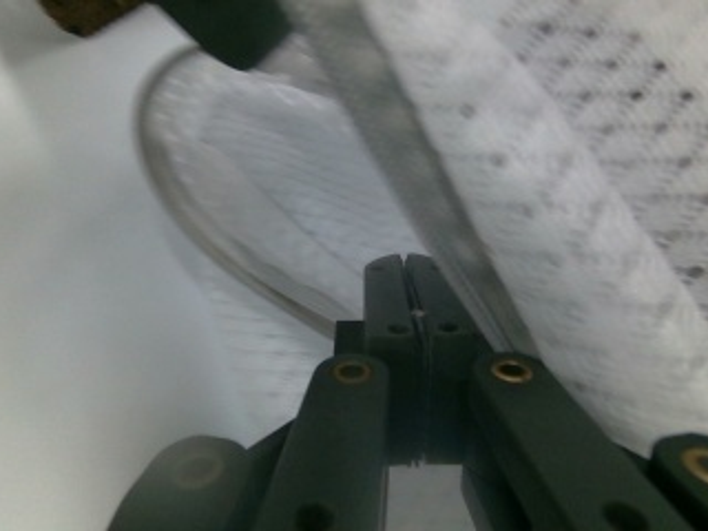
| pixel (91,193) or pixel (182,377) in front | Pixel (182,377) |
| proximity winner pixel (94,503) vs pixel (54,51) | Pixel (94,503) |
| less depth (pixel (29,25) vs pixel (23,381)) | Pixel (23,381) |
